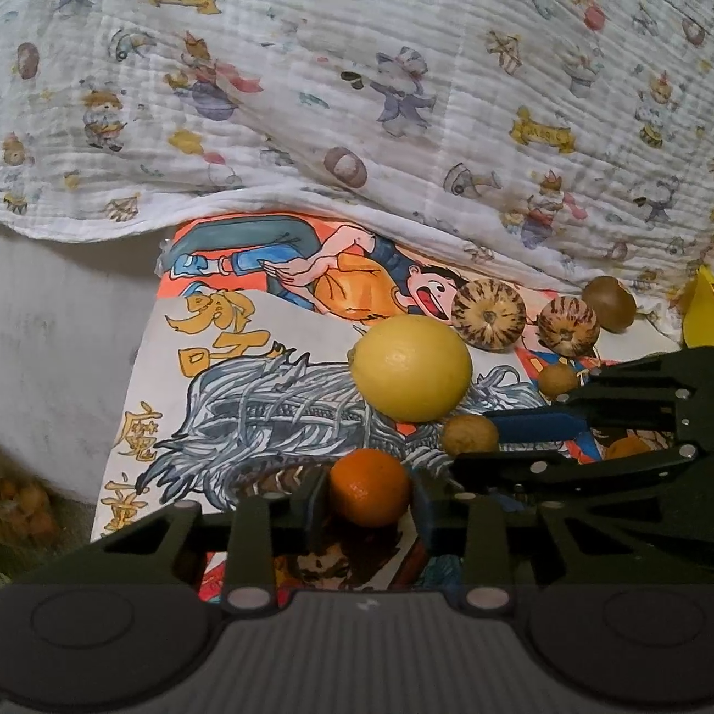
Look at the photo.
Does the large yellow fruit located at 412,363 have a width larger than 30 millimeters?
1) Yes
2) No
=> 1
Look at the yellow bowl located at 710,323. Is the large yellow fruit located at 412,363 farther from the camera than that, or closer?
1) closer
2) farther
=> 1
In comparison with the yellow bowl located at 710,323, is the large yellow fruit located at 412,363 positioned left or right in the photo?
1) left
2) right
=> 1
